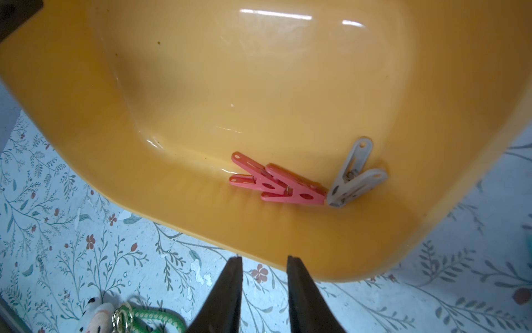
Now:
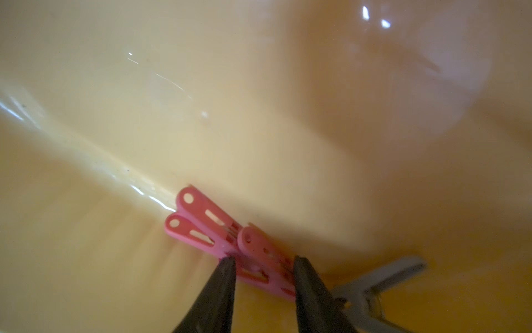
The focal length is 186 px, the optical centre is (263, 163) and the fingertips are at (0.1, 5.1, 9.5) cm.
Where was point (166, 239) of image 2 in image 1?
[231, 189]
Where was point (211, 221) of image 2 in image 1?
[251, 166]
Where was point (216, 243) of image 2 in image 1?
[257, 179]
